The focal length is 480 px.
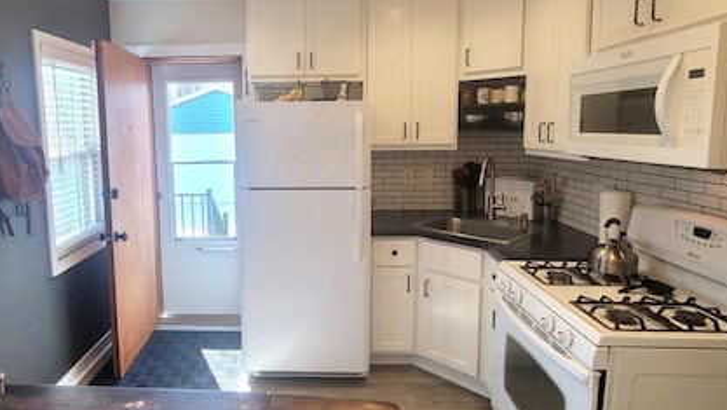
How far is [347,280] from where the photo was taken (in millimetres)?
2741

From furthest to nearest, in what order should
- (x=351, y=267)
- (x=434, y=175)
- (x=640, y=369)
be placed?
(x=434, y=175) → (x=351, y=267) → (x=640, y=369)

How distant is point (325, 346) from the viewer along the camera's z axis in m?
2.80

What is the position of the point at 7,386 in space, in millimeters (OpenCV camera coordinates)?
(-902, 461, 1116)

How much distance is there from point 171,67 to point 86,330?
188 cm

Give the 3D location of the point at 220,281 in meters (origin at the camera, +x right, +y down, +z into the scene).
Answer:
(-1.11, 0.59, 3.60)

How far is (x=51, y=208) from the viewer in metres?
2.33

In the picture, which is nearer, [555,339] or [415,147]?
[555,339]

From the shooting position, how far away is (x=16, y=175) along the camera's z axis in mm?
1898

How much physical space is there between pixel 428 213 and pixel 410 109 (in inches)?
28.9

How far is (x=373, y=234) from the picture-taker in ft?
9.33

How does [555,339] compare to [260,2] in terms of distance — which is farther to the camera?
[260,2]

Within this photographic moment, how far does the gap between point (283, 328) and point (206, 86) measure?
1.85 m

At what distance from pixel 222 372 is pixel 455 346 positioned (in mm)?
1417

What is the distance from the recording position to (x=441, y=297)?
2846mm

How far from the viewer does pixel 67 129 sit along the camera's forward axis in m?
2.54

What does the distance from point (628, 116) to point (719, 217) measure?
522mm

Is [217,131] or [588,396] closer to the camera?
[588,396]

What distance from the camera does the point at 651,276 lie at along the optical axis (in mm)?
2177

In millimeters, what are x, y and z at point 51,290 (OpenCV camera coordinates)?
(-1679, 462, 2381)

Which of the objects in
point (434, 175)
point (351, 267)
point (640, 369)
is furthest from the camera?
point (434, 175)

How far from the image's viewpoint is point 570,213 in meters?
2.98

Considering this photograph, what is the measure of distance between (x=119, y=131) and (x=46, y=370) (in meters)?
1.36
